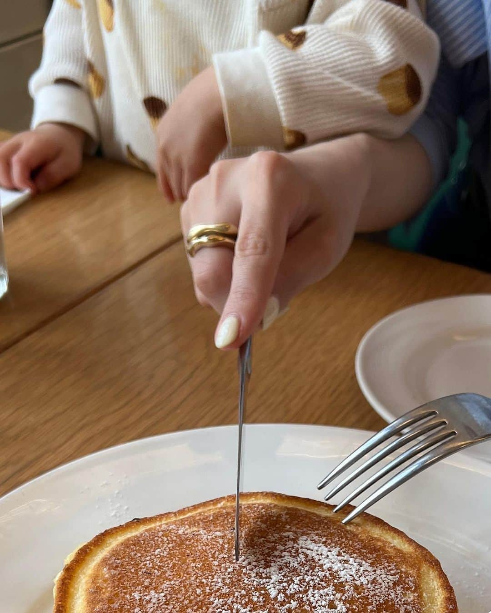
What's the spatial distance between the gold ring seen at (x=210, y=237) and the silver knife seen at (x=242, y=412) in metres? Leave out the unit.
0.099
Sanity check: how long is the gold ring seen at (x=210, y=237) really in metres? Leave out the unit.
0.023
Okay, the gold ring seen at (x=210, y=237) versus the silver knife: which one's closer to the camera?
silver knife
